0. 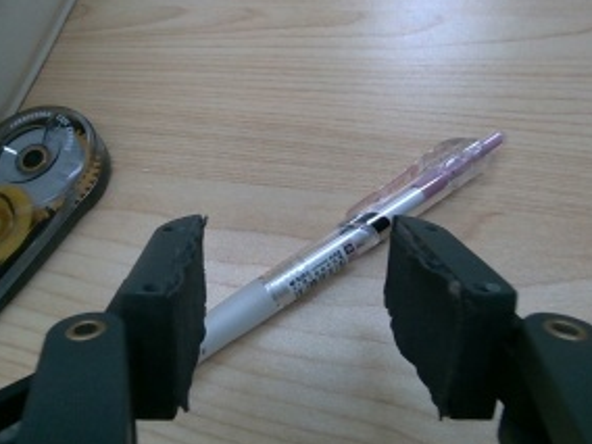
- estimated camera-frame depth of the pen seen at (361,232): 14.3cm
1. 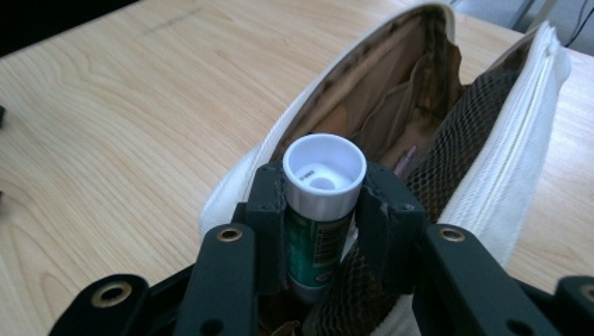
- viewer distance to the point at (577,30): 124.5cm
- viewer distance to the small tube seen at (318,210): 8.9cm
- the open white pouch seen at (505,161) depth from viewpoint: 10.3cm
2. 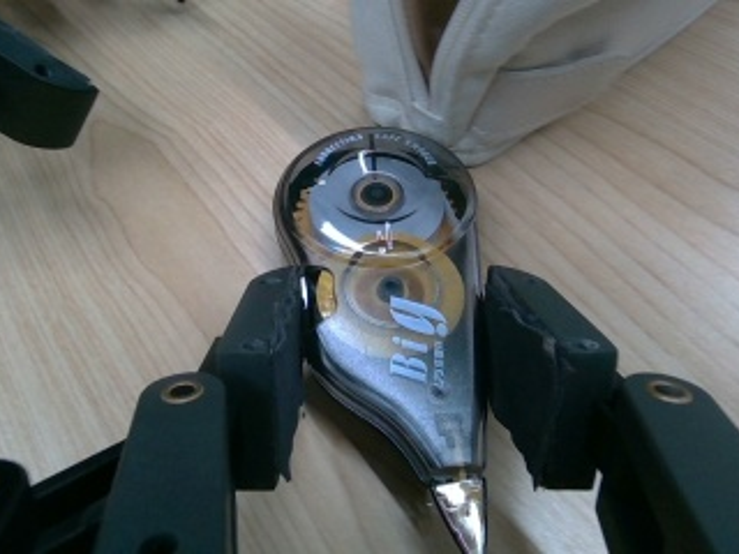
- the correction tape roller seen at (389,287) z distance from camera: 9.0cm
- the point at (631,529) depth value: 6.2cm
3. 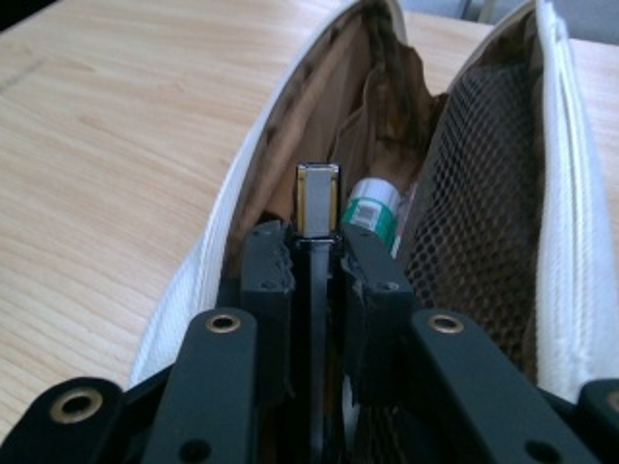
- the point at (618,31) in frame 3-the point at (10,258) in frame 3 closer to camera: the point at (10,258) in frame 3
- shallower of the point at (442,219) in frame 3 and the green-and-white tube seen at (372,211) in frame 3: the point at (442,219) in frame 3
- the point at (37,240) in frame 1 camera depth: 19.9cm
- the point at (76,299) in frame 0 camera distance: 14.4cm
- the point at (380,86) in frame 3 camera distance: 22.8cm
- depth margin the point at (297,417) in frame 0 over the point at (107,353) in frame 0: 6.3cm
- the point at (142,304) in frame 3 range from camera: 19.5cm
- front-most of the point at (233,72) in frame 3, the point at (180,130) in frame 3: the point at (180,130) in frame 3
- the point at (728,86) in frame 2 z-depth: 16.7cm
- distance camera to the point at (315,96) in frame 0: 18.2cm
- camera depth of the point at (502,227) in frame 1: 9.7cm
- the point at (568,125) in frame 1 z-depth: 25.7cm
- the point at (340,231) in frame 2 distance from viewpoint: 9.8cm
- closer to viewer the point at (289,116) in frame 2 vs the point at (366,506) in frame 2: the point at (366,506) in frame 2
